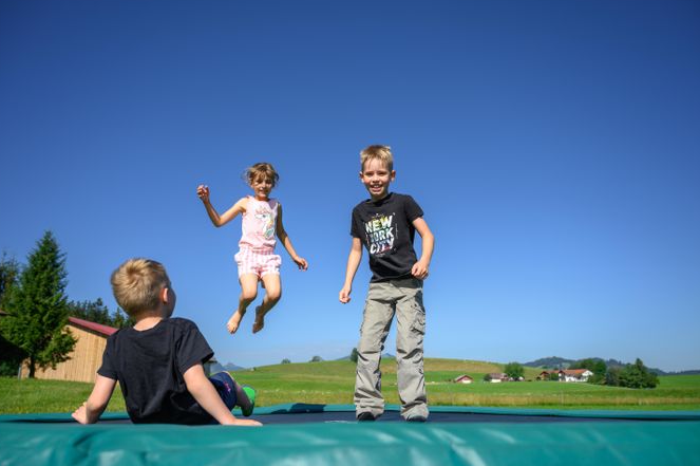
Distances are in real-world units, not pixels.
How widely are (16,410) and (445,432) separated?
704 cm

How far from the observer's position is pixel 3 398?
28.6 ft

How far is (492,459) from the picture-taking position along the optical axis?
1286 millimetres

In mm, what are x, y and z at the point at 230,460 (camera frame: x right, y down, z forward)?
(-270, 515, 1241)

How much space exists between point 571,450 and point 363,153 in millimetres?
2147

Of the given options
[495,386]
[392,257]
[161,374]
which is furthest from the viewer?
[495,386]

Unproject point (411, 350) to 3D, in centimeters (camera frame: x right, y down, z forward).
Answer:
(30, 58, 271)

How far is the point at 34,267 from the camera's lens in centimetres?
2206

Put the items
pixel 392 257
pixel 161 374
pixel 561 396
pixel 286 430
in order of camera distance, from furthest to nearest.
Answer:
pixel 561 396
pixel 392 257
pixel 161 374
pixel 286 430

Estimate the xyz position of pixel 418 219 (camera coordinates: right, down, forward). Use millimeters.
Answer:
(383, -77, 3034)

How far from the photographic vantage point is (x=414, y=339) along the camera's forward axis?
9.02 ft

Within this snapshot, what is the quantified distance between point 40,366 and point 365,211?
23.5 meters

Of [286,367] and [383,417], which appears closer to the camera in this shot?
[383,417]

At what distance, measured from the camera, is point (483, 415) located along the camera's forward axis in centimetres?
388

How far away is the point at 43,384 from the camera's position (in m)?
14.4

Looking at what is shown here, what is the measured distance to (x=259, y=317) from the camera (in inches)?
158

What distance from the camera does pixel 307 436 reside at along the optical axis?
1.27 m

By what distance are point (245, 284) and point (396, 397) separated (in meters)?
16.1

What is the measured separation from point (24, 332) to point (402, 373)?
23.3m

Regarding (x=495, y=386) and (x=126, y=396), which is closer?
(x=126, y=396)

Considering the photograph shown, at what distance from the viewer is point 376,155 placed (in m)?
3.13

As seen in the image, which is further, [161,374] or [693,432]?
[161,374]

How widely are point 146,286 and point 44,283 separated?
23109 mm
